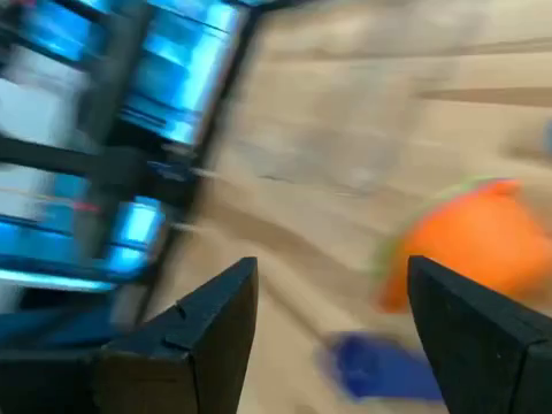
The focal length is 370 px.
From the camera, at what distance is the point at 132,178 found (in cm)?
63.6

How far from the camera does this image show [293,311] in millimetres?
426

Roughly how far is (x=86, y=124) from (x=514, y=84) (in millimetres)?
1056

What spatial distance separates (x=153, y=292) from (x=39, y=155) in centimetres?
31.4

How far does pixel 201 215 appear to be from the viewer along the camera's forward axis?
2.303 feet

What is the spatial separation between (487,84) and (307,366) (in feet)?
1.04

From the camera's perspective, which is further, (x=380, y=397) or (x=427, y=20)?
(x=427, y=20)

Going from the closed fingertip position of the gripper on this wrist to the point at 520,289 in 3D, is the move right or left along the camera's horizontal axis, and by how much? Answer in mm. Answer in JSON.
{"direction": "right", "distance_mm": 121}

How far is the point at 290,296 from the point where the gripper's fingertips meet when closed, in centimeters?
34.1

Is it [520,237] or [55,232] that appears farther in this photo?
[55,232]

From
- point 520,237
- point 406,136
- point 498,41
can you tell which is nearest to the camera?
point 520,237

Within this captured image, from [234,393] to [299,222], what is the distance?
38.1 cm

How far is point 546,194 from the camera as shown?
24.5 centimetres

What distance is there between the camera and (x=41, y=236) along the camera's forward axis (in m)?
3.08

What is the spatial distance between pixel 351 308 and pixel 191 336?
32.0cm

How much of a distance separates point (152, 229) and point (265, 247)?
1.382ft

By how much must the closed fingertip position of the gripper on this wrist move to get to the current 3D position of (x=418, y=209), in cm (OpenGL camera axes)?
(11.0, 1.6, -21.9)

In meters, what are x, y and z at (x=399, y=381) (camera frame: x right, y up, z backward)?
(0.102, -0.143, -0.298)

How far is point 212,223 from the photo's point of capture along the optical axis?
25.88 inches

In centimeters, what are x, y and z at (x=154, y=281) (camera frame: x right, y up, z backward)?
(-23.6, -14.6, -74.6)

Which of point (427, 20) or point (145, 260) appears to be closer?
point (427, 20)

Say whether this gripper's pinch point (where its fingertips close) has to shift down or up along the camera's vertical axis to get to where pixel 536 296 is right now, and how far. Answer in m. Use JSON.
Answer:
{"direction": "down", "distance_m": 0.041}

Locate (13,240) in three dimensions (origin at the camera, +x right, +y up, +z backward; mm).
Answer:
(-2038, -265, -3020)

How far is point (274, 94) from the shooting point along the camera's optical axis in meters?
0.60

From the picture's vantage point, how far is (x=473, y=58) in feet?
1.05

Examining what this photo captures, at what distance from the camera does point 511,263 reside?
0.644 feet

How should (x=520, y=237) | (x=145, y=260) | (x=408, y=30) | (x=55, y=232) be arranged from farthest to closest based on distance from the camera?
1. (x=55, y=232)
2. (x=145, y=260)
3. (x=408, y=30)
4. (x=520, y=237)
